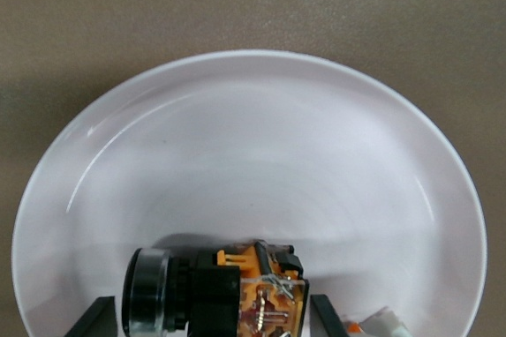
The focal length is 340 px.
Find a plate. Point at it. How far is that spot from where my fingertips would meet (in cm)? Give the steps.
Where the fingertips would meet: pixel (212, 303), depth ≈ 16.4 cm
Plate: pixel (216, 150), depth ≈ 13.2 cm
Ahead = object depth - fingertip depth = 13.2 - 16.4 = -3.2 cm
Right of the fingertips ≈ 0.4 cm
Down from the fingertips ≈ -7.1 cm
Straight-line distance = √(ahead² + right² + down²) = √((-3.2)² + 0.4² + (-7.1)²) = 7.8 cm
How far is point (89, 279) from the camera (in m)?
0.148
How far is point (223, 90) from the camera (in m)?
0.124
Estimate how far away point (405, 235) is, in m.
0.144
